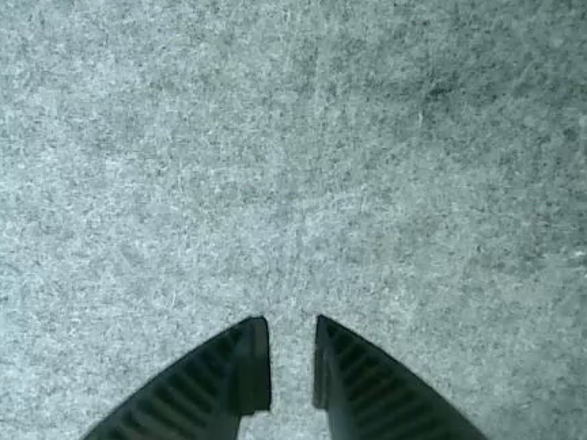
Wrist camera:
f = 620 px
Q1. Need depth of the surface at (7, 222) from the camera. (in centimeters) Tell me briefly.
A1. 18.1 centimeters.

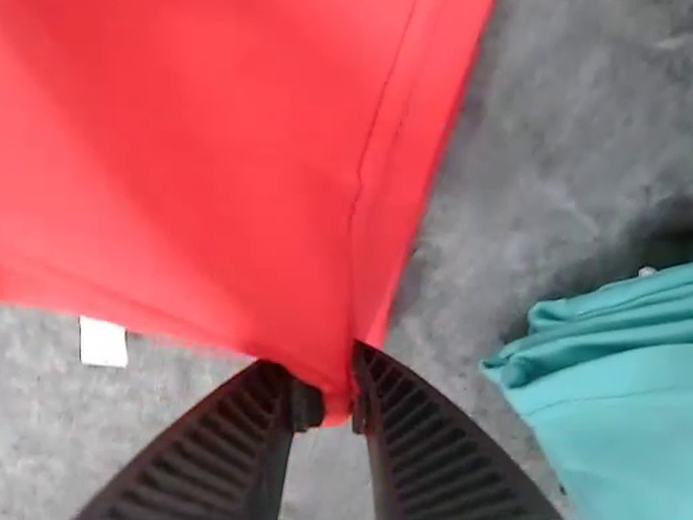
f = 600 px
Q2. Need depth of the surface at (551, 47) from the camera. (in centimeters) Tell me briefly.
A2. 15.0 centimeters.

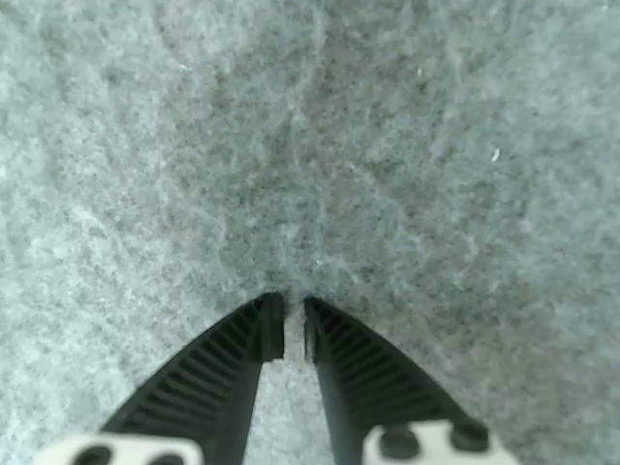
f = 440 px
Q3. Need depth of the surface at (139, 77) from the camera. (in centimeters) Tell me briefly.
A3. 11.2 centimeters.

